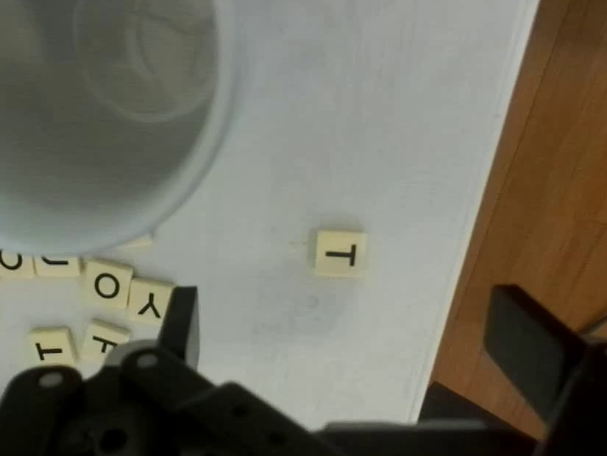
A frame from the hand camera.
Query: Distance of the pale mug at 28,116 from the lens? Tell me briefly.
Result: About 6.0 inches.
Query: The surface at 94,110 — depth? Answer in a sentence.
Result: I'd estimate 7.2 inches.
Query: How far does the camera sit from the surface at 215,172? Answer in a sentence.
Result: It's 8.0 inches away.
